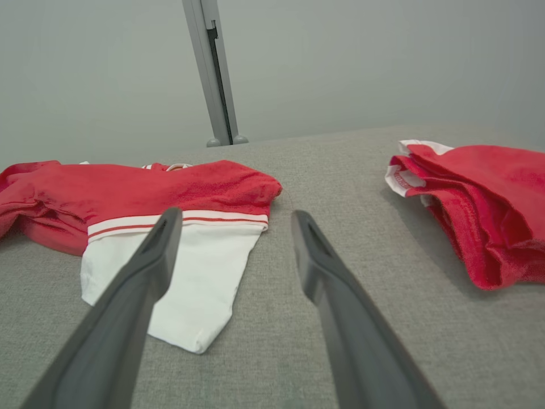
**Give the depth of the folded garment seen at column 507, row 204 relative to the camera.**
I'd say 18.8 cm.

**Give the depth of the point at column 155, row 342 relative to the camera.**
I'd say 18.0 cm.

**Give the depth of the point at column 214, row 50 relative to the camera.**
I'd say 59.0 cm.

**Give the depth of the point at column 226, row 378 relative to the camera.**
I'd say 16.4 cm.

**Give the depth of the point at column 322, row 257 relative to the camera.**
I'd say 8.7 cm.

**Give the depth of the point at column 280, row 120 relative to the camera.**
I'd say 67.8 cm.

